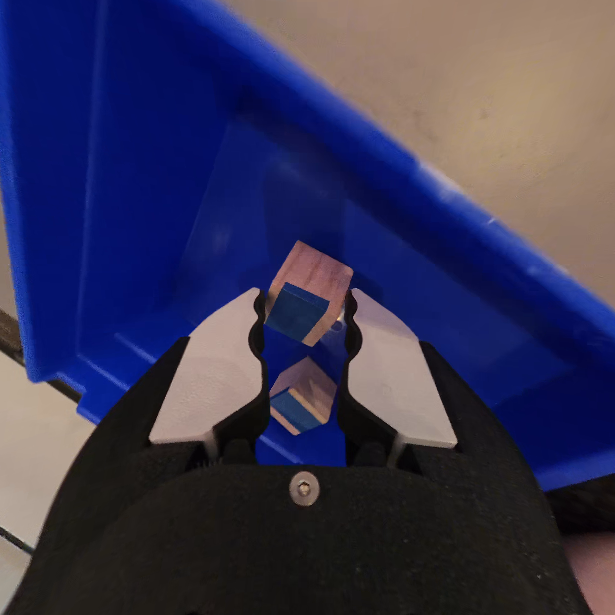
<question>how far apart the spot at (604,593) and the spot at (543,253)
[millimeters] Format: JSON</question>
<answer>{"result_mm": 258}</answer>
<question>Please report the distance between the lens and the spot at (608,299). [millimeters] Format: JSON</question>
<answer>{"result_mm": 140}</answer>
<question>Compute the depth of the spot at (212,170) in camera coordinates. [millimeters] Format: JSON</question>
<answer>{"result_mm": 171}</answer>
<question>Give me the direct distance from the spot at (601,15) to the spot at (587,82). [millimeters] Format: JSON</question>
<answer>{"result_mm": 21}</answer>
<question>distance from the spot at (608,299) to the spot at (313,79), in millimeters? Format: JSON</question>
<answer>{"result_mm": 189}</answer>
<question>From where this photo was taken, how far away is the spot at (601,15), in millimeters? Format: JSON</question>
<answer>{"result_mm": 100}</answer>
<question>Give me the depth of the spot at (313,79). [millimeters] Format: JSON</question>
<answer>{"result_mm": 54}</answer>
